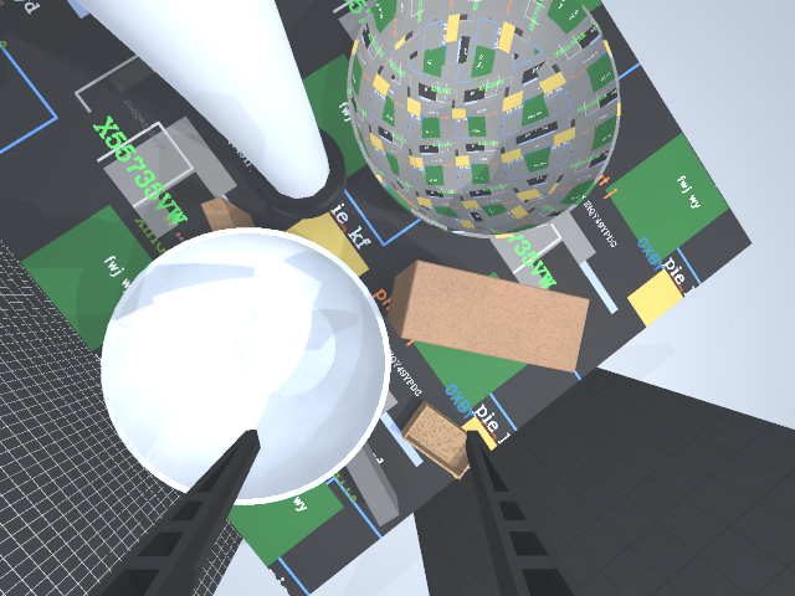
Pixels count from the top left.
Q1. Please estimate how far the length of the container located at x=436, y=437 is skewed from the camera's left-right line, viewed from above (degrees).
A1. 37

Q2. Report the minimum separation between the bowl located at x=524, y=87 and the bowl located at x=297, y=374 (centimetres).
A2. 6.2

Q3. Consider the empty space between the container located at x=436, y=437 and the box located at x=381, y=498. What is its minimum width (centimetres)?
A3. 3.6

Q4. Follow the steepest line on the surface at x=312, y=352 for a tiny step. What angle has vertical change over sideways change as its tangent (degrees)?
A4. 0

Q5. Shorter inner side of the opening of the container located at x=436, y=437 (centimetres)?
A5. 3.7

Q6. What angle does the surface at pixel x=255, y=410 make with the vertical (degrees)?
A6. 46

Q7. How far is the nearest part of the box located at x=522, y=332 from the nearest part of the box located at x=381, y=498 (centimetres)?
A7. 11.4

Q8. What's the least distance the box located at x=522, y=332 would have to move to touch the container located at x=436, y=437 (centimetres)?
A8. 7.8

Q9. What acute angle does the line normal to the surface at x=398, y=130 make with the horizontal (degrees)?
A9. 46

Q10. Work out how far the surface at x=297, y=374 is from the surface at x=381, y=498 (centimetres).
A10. 14.6

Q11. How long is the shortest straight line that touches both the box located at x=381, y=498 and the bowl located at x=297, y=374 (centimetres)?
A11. 2.3

